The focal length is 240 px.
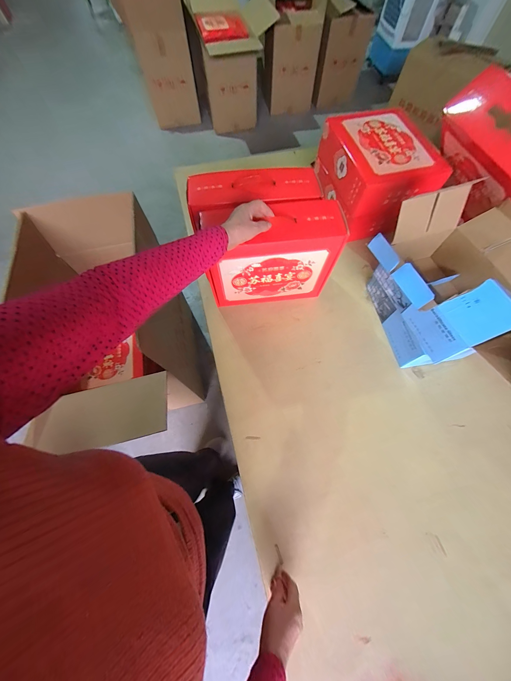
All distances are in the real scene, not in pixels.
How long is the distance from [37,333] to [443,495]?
2.757 ft

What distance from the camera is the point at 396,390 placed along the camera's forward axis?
2.194ft

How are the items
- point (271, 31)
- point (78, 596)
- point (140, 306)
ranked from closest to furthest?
point (78, 596)
point (140, 306)
point (271, 31)

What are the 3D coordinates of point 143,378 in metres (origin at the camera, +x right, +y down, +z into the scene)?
(-0.362, 0.121, 0.781)

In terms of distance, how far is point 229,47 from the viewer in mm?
1613

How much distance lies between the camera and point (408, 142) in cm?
73.9

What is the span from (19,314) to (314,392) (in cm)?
61.6

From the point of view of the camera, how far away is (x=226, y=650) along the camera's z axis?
0.943 meters

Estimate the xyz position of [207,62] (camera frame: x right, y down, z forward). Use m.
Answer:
(-0.334, -1.928, 1.678)

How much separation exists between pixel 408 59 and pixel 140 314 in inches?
105.74

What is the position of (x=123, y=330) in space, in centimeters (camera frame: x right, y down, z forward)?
(-18.0, -1.3, 32.8)

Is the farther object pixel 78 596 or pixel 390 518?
pixel 390 518

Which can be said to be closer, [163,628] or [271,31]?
[163,628]

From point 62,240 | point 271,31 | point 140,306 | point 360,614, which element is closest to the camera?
point 140,306

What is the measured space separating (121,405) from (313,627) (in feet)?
2.247

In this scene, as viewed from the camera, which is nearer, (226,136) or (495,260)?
(495,260)

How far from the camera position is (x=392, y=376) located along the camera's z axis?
68.9cm

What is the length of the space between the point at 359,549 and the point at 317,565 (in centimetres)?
10.3

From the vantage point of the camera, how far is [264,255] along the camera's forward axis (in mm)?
573

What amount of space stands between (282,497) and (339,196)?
916mm

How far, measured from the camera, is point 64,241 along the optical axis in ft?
3.086

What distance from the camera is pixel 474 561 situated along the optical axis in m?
0.524

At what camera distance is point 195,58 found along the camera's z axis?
1.836 metres
